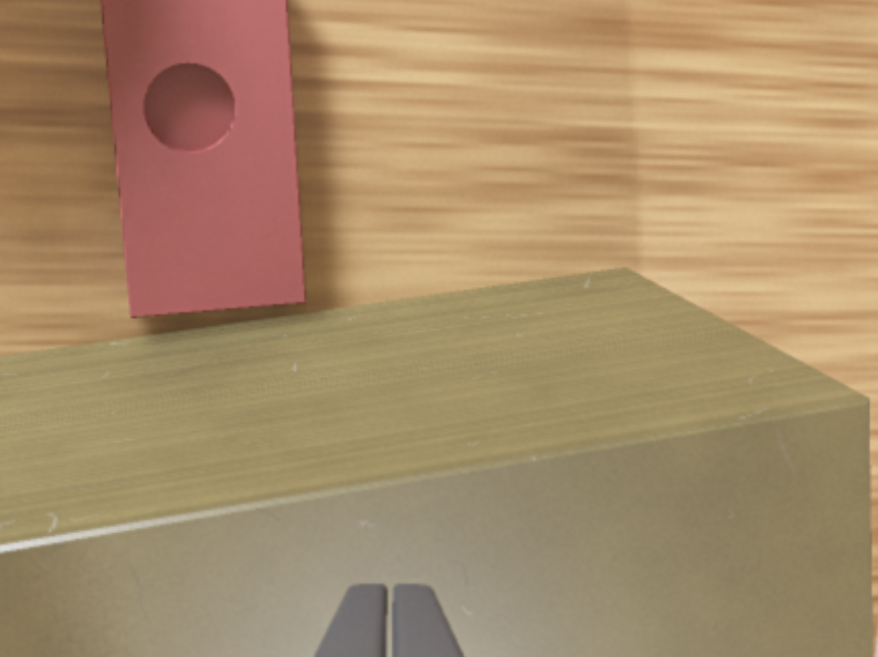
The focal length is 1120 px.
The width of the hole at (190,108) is 2.3 centimetres.
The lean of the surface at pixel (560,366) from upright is 0 degrees.
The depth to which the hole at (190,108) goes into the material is 0.6 centimetres.
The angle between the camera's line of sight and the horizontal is 71 degrees.
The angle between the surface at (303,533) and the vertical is 90 degrees.
